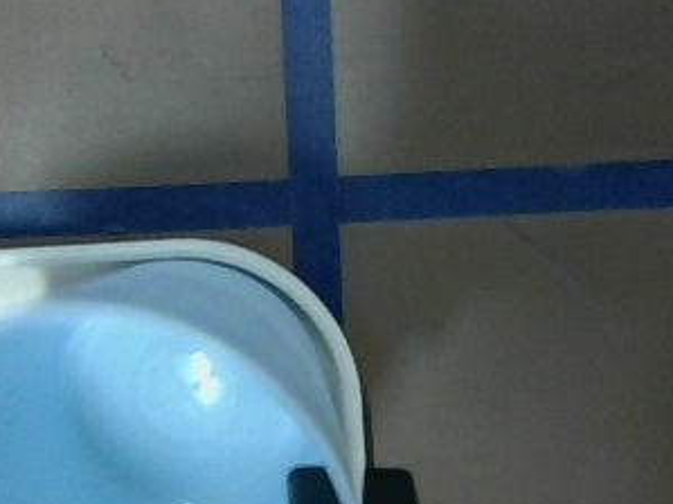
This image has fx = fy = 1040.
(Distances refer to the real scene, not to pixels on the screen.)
point-to-point distance the spot at pixel <169, 100>–the spot at pixel <446, 502>: 105 millimetres
the spot at pixel <640, 93> camera depth: 210 millimetres
the spot at pixel <201, 102> camera depth: 210 millimetres
lens-to-spot at pixel <30, 93> distance: 209 millimetres
depth reading for the spot at pixel <169, 100>: 210 millimetres
camera range to the spot at pixel <525, 28>: 207 millimetres
